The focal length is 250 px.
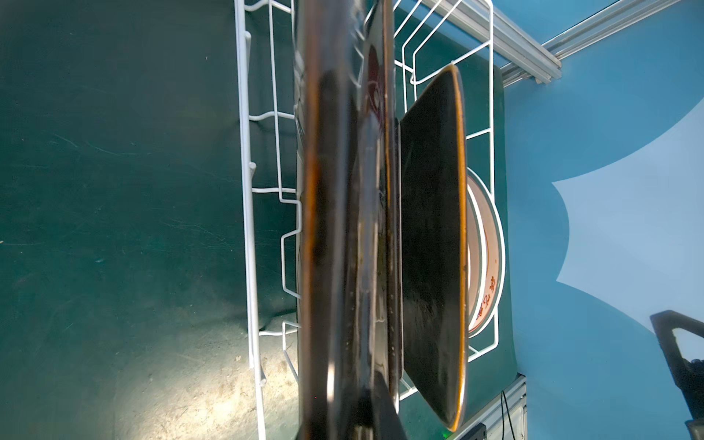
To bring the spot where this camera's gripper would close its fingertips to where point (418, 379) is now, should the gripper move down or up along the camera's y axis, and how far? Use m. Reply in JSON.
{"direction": "down", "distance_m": 0.040}

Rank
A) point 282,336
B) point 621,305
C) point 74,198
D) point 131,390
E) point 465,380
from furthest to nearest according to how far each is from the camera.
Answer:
point 621,305
point 282,336
point 131,390
point 74,198
point 465,380

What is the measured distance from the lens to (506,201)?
2.101 feet

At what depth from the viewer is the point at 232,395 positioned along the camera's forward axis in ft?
0.872

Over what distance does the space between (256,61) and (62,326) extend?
0.958 feet

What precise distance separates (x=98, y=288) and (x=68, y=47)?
182 millimetres

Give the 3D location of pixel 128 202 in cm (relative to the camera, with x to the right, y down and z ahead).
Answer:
(-19.3, -3.5, 21.8)

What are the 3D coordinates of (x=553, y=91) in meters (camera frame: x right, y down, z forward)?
(0.456, -0.317, 0.543)

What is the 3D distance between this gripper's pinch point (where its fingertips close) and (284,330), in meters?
0.217

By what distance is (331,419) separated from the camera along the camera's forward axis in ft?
0.200

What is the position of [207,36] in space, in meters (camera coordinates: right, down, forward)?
(-0.140, -0.197, 0.249)

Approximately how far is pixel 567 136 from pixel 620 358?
0.444 m

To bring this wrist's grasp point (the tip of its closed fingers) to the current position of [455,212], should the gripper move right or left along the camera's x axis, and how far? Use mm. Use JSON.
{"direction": "right", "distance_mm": 60}

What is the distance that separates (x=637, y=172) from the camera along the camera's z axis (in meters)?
0.459

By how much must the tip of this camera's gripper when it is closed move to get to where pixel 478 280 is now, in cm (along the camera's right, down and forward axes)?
(10.6, -2.4, 10.2)

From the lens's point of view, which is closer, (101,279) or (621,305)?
(101,279)

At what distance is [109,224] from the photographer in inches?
8.30

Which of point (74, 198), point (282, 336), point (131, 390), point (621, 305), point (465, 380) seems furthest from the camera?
point (621, 305)

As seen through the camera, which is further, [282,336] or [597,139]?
[597,139]

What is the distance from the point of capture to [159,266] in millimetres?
230

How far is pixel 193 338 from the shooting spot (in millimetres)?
245

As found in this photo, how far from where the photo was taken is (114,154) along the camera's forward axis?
0.697ft

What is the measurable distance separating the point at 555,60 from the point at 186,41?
0.672 meters

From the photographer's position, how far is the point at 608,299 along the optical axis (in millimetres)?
510

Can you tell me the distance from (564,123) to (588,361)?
490mm

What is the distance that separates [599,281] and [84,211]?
0.819 meters

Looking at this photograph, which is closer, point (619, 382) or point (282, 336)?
point (282, 336)
